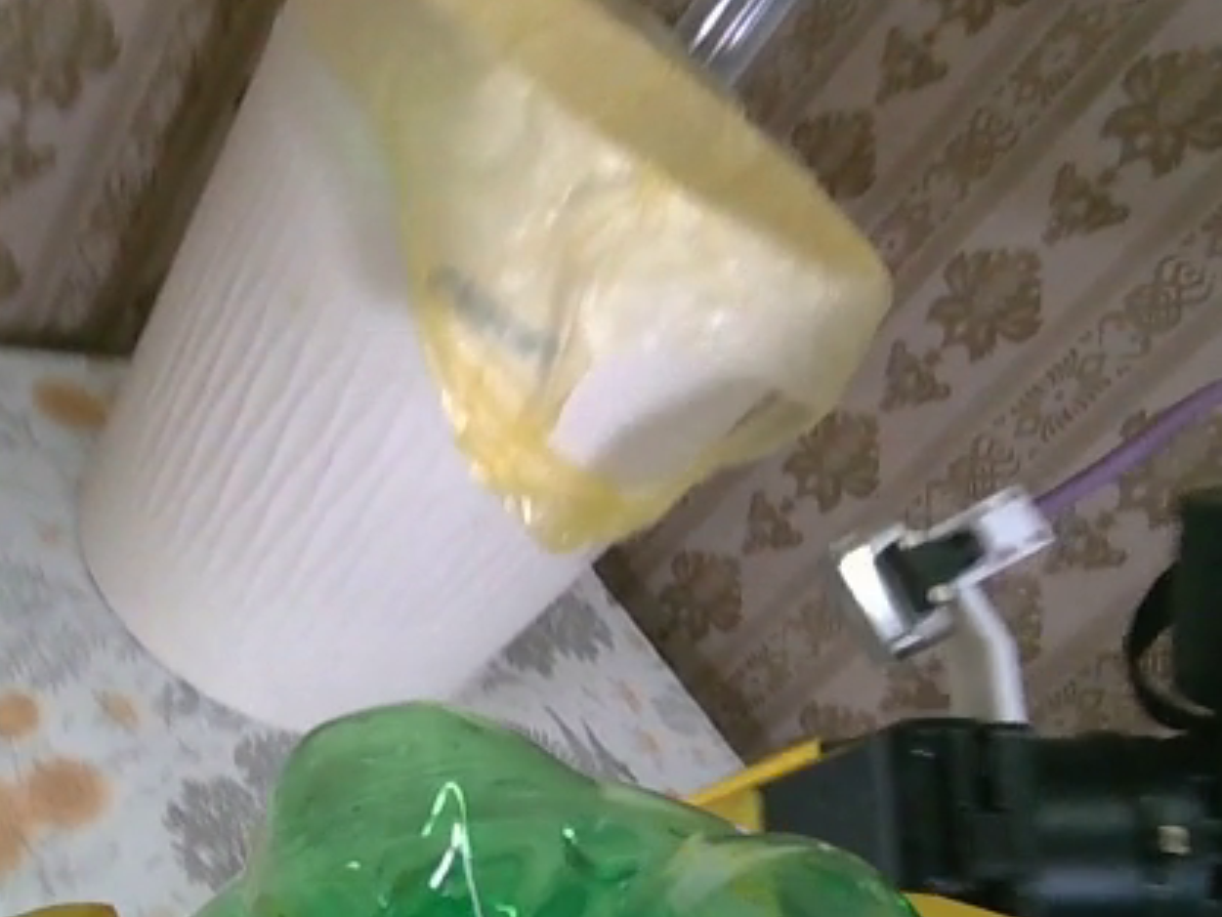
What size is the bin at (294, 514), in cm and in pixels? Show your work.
Physical span ≈ 37.2 cm
Edge pixels: (290, 728), (640, 28)
Apparent span = √((640 − 290)² + (728 − 28)²) = 783 px
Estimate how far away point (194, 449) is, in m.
0.459
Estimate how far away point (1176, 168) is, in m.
0.619
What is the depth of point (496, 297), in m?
0.363
